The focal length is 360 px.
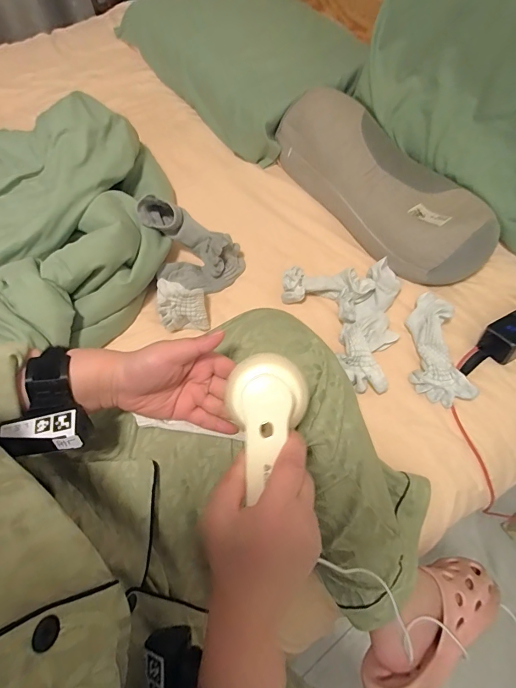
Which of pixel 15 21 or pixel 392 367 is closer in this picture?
pixel 392 367

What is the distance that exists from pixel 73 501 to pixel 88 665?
151 millimetres

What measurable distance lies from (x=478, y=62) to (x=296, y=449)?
0.703 m

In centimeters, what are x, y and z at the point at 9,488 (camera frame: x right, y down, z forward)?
(-16.1, 9.4, 23.5)

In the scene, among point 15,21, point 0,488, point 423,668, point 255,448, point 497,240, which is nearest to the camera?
point 0,488

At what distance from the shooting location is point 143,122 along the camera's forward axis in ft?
2.852

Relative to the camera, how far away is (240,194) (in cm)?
77.8

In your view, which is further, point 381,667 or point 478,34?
point 478,34

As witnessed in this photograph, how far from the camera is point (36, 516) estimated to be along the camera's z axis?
23.6cm

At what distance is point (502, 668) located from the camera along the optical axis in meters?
0.787

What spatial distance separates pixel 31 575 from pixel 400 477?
1.422 ft

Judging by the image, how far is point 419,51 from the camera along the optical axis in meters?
0.651

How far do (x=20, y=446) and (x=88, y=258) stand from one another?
328mm

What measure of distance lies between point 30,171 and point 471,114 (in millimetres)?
773

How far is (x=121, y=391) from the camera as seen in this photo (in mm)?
339

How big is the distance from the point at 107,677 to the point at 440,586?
449mm

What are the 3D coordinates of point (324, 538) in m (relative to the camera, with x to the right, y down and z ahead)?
(0.078, 0.227, 0.421)

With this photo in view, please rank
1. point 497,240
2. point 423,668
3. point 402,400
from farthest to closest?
point 497,240 → point 402,400 → point 423,668

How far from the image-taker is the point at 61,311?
52.9cm

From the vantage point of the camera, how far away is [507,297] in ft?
2.054

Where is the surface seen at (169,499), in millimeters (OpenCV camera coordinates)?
(-91, 159, 369)

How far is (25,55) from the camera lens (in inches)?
38.07

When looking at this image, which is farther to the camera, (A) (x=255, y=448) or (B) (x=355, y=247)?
(B) (x=355, y=247)
